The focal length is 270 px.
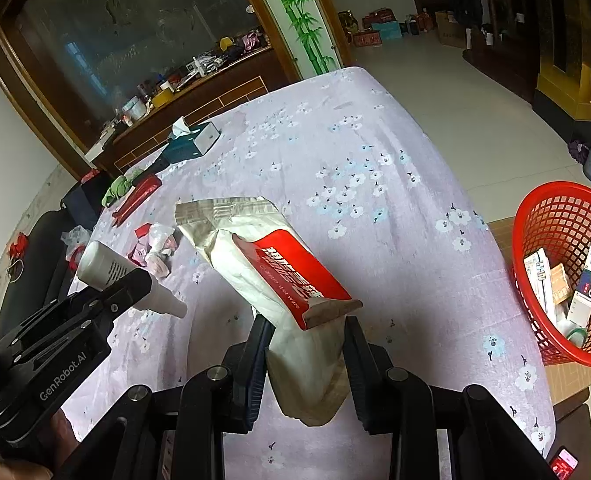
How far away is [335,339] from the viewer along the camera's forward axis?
0.341 ft

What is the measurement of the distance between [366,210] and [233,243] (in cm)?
23.5

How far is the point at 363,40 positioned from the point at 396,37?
0.537m

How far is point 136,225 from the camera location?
0.551 meters

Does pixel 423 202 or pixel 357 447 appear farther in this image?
pixel 423 202

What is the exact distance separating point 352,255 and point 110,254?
229 millimetres

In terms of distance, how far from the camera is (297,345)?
9.8 centimetres

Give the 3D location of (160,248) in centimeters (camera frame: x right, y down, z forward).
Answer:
(-22.1, 1.2, 40.0)

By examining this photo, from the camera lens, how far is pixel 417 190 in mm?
295

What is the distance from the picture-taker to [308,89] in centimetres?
62.6

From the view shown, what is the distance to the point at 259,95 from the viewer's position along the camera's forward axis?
1069 mm

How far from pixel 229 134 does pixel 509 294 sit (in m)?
0.656

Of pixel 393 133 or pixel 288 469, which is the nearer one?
pixel 288 469

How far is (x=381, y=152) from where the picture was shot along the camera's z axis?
368 mm

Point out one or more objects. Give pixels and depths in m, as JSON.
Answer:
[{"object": "red basket", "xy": [528, 231], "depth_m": 0.210}]

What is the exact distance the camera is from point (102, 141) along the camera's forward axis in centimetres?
111.3

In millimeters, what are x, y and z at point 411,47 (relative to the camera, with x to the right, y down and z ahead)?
(1476, -2540, 2596)

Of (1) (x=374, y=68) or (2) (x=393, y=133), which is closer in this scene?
(2) (x=393, y=133)
